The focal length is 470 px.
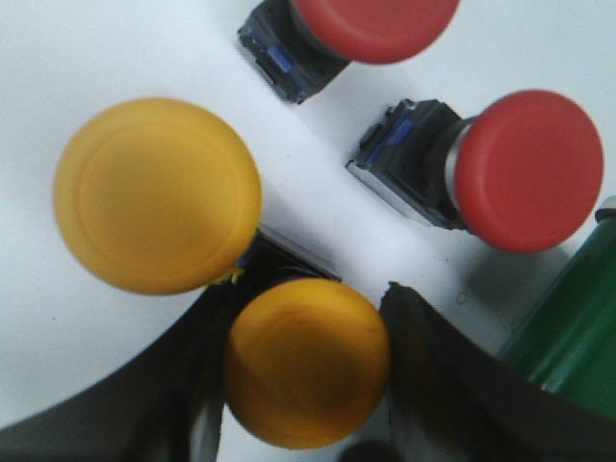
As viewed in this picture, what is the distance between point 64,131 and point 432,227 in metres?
0.138

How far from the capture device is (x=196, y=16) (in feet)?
0.527

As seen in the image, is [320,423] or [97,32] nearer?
[320,423]

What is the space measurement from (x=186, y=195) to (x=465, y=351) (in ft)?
0.197

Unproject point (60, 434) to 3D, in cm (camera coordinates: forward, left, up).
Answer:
(6.0, 3.2, -2.9)

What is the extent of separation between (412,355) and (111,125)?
0.246 ft

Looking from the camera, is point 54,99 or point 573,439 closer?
point 573,439

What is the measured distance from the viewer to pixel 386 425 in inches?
7.71

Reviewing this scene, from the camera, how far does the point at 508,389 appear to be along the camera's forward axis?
0.075m

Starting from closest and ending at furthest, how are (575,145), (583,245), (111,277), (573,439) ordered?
1. (573,439)
2. (111,277)
3. (575,145)
4. (583,245)

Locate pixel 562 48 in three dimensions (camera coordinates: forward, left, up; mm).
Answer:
(197, -105, 67)

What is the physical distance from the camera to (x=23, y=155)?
152mm

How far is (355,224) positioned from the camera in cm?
18.3

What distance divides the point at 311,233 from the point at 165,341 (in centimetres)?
9.3

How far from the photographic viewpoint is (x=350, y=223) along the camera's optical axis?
0.597 feet

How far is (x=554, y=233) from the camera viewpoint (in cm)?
11.4

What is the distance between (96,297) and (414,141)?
0.118 meters

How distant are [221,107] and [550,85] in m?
0.135

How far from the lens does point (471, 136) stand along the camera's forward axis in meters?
0.108

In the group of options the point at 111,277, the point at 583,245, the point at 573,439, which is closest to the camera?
the point at 573,439

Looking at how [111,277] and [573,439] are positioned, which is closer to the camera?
[573,439]

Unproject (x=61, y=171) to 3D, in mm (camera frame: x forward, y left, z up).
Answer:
(87, 46, 7)

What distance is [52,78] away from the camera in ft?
0.498
